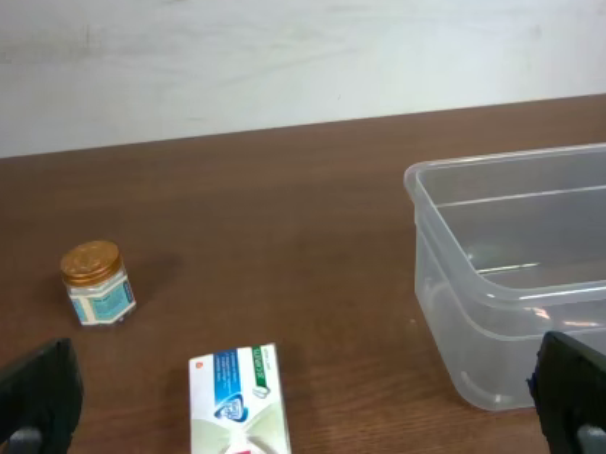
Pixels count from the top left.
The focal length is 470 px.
In a per-half count of items, which half's total, left or right, does the jar at <96, 279> add to?
left
Shifting the gripper to the camera's left: is that moving closer to the jar at <96, 279>?
yes
